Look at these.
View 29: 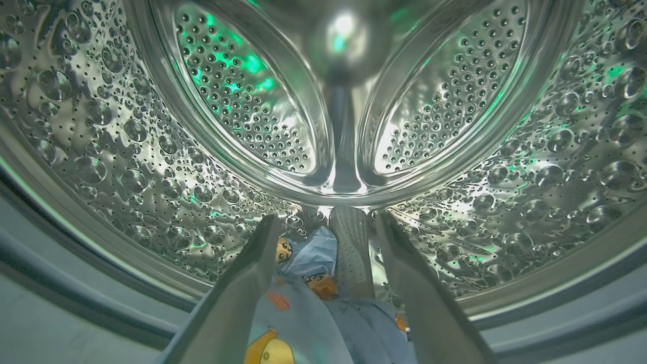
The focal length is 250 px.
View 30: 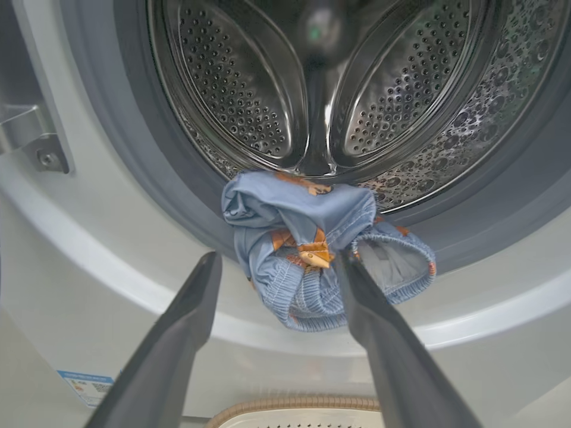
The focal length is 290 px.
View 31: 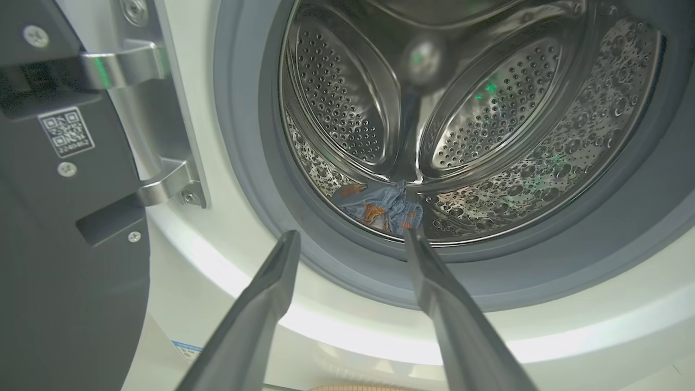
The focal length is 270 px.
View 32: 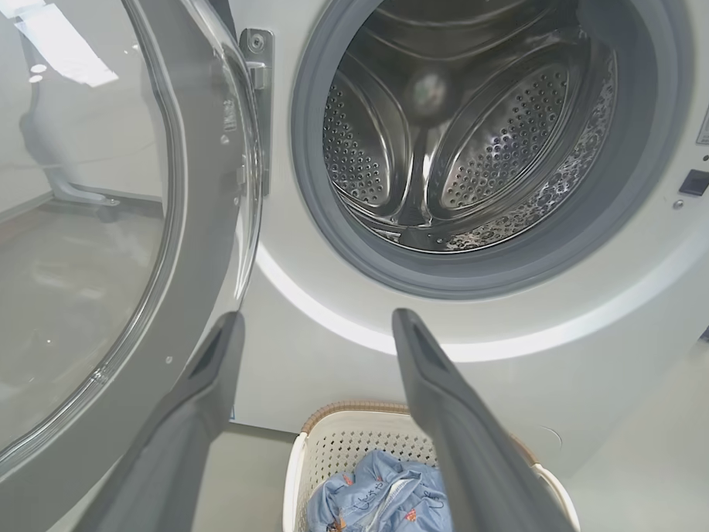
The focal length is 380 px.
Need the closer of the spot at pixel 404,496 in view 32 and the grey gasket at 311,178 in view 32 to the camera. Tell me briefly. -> Going with the grey gasket at 311,178 in view 32.
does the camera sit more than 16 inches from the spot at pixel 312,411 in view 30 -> Nope.
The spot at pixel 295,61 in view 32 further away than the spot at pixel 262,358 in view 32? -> Nope.
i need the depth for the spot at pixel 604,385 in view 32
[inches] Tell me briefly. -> Its depth is about 16.2 inches.
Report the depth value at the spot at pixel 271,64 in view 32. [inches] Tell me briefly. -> Approximately 10.7 inches.
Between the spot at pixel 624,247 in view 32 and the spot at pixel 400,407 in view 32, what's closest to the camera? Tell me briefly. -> The closer one is the spot at pixel 624,247 in view 32.
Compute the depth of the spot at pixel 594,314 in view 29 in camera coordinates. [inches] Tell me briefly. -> That's 6.3 inches.
